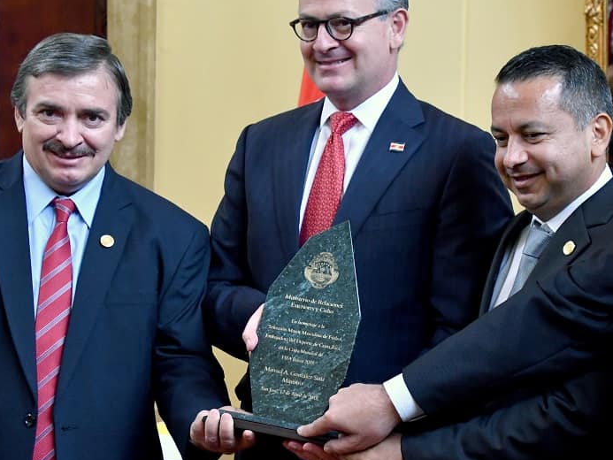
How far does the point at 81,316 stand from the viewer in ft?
8.12

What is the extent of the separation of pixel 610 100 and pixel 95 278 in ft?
3.97

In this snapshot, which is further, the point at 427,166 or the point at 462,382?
the point at 427,166

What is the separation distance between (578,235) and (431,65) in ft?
8.20

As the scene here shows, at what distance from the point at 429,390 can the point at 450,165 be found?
625 mm

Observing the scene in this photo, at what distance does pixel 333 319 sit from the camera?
2378mm

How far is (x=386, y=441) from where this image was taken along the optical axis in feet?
7.70

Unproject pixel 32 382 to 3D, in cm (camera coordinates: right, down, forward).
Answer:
(-58, 32, 241)

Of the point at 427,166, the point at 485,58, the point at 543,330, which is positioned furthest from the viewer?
the point at 485,58

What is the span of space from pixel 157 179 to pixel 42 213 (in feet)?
8.53

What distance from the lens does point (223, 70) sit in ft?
16.6

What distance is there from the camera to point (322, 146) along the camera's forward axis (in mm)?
2778

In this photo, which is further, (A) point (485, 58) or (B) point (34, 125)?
(A) point (485, 58)

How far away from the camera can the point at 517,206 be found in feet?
15.5

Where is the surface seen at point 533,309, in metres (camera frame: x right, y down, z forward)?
(0.46, 0.16, 2.22)

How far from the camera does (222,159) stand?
5101 millimetres

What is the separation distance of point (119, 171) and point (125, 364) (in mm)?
2657

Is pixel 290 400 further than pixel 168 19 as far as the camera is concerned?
No

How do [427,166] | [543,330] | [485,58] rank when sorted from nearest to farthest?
1. [543,330]
2. [427,166]
3. [485,58]

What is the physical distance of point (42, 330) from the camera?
8.13 ft

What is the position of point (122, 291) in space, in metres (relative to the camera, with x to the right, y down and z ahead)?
(-0.41, 0.14, 2.53)

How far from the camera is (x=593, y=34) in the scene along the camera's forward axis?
4.32 metres

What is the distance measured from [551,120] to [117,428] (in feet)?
3.81
